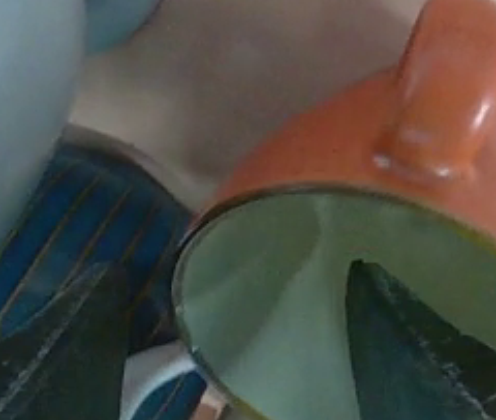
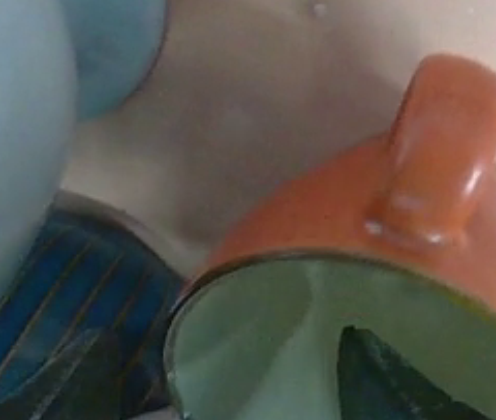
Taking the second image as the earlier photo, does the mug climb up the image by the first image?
yes
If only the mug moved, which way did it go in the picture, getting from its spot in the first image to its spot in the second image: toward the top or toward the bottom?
toward the bottom
